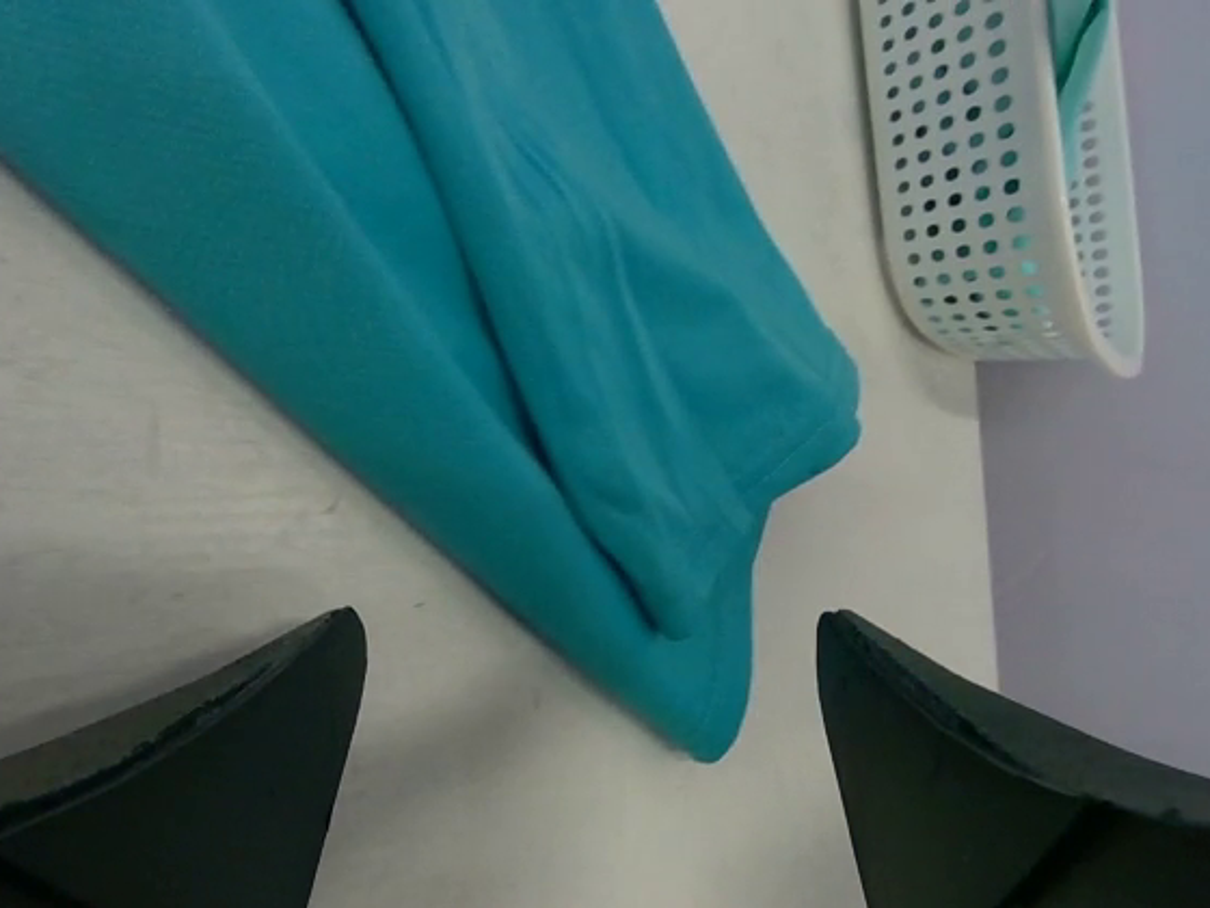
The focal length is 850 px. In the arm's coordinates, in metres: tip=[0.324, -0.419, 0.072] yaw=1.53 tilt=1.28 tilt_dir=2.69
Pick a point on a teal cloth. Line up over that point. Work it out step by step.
Teal cloth: at (463, 228)
Spot straight below the gripper: (406, 634)
Gap right in the picture ≈ -0.004 m
Gap up in the picture ≈ 0.087 m
Picture right, in the arm's axes = (cos(yaw), sin(yaw)) = (cos(1.53), sin(1.53)) = (0.041, 0.999)
Picture up, in the arm's axes = (-sin(yaw), cos(yaw)) = (-0.999, 0.041)
Move = gap right × picture right + gap up × picture up = -0.004 × (0.041, 0.999) + 0.087 × (-0.999, 0.041) = (-0.087, 0.000) m
Target = tip + move = (0.324, -0.419) + (-0.087, 0.000) = (0.237, -0.419) m
Length of the move = √((-0.087)² + 0.000²) = 0.087 m
Lined up before moving (within 0.02 m)? 0.087 ≥ 0.02, so no
